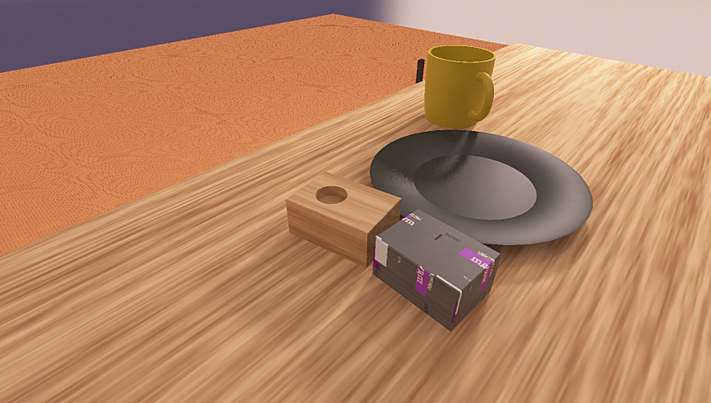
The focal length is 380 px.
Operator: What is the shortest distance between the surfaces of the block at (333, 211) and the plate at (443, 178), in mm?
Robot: 4 mm
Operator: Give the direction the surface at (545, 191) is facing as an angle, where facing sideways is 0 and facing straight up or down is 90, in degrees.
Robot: 69°
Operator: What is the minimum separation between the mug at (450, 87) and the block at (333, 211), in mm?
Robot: 212 mm
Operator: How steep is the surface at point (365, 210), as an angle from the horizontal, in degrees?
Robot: 0°
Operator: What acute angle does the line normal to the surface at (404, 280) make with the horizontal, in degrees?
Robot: 0°
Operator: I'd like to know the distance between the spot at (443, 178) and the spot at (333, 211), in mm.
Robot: 149 mm
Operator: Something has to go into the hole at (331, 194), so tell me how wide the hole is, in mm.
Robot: 26 mm
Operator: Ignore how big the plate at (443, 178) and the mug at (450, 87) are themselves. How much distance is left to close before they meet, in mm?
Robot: 17 mm
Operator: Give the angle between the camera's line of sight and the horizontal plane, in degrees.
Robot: 35°
